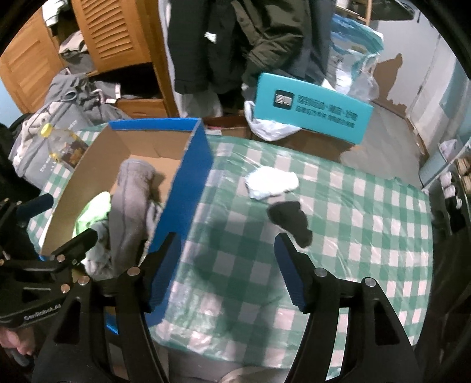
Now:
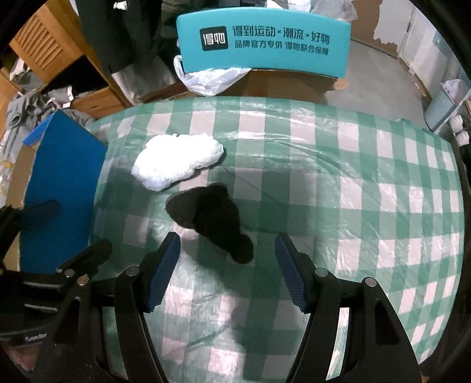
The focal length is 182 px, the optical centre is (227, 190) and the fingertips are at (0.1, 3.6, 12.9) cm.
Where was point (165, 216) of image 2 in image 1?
[262, 216]
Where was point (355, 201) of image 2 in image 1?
[359, 222]
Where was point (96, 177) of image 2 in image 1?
[204, 179]
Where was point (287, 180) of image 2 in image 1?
[326, 207]
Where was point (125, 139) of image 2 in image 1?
[227, 158]
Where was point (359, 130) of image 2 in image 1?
[365, 183]
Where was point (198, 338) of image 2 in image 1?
[269, 301]
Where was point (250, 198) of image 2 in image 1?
[308, 213]
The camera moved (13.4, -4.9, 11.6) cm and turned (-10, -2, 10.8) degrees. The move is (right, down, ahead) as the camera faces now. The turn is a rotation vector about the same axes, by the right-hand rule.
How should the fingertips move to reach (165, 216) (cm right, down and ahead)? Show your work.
Same point in image 1: (262, 216)
Lens distortion: small
With the camera's turn undone = (262, 216) rotated by (10, 2, -10.8) degrees = (270, 177)
Parallax in x = 270 - 165 = 105 px
Pixels from centre = 270 - 227 = 43 px
Depth = (focal length * move right - pixels from centre * move ahead) / parallax = (182 * 13.4 - 43 * 11.6) / 105 = (2438.8 - 498.8) / 105 = 1940 / 105 = 18.5 cm
Right of the camera ~ -6.6 cm
Down from the camera ~ 2.7 cm
From the fingertips = (right, down, depth) - fingertips = (-6.6, 2.7, 18.5) - (0.1, 3.6, 12.9) = (-6.7, -0.9, 5.6) cm
Between the fingers? no
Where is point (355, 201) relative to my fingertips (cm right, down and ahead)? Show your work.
Same point in image 1: (359, 222)
Lens distortion: large, but it has little effect on this depth
With the camera's turn undone = (359, 222) rotated by (10, 2, -10.8) degrees = (369, 164)
Parallax in y = 164 - 201 = -37 px
Pixels from centre = 164 - 190 = -26 px
Depth = (focal length * move down - pixels from centre * move ahead) / parallax = (182 * (-4.9) - (-26) * 11.6) / (-37) = (-891.8 - (-301.6)) / (-37) = -590.2 / (-37) = 16.0 cm
Right of the camera ~ 13.7 cm
Down from the camera ~ 1.1 cm
From the fingertips = (right, down, depth) - fingertips = (13.7, 1.1, 16.0) - (0.1, 3.6, 12.9) = (13.6, -2.5, 3.1) cm
Between the fingers? no
